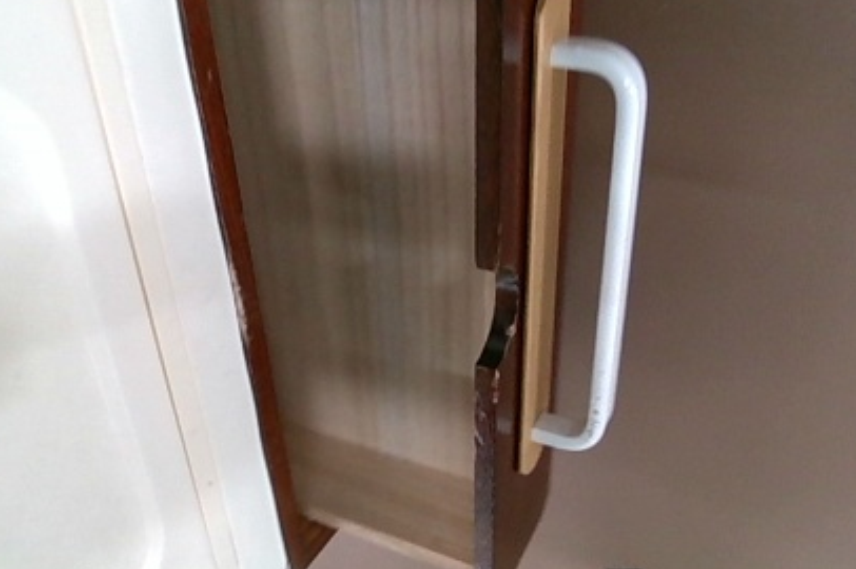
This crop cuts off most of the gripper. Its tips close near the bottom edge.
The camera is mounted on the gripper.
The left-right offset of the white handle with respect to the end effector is 7.0 centimeters right.
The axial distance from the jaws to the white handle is 12.0 centimeters.
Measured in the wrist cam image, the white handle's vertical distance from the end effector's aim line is 10.8 centimeters up.
